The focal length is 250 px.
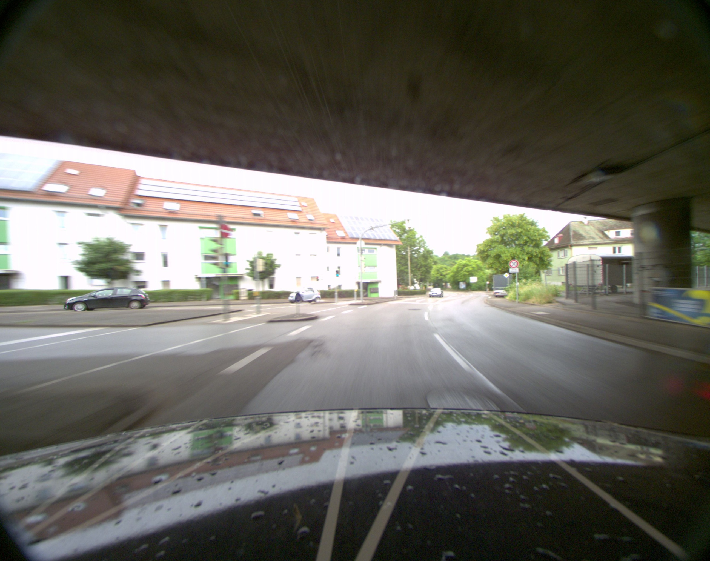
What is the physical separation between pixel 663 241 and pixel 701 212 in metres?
4.89

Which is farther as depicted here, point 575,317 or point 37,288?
point 37,288

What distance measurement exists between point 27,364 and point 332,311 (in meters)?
11.0

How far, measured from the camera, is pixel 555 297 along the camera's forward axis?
16.9 meters

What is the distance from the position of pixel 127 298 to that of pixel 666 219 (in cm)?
2825

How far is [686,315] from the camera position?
6.51 metres

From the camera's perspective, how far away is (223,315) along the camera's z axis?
12.6m

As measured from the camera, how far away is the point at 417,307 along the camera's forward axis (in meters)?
17.4

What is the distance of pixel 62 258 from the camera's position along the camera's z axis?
21.4 metres

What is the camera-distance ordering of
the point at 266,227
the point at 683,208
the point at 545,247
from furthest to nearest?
the point at 545,247, the point at 266,227, the point at 683,208

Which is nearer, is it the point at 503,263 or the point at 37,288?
the point at 37,288

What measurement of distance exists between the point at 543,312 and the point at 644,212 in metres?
5.67

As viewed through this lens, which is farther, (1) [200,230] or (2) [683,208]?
(1) [200,230]

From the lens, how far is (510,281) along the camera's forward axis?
34736mm

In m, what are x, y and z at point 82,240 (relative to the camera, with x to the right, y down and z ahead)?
(-23.94, -3.71, 21.78)

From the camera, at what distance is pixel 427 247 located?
5373 cm

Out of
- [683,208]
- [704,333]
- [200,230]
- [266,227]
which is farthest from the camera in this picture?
[266,227]

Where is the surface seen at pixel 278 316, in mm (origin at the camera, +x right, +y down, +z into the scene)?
(-3947, 1670, 12626)

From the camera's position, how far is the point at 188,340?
7279mm

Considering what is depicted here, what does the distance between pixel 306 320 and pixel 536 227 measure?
42.4 m

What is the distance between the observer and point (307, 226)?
30.5 metres

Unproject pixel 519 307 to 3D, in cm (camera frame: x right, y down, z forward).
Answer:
(985, 148, 1507)

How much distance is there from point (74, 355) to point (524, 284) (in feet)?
107
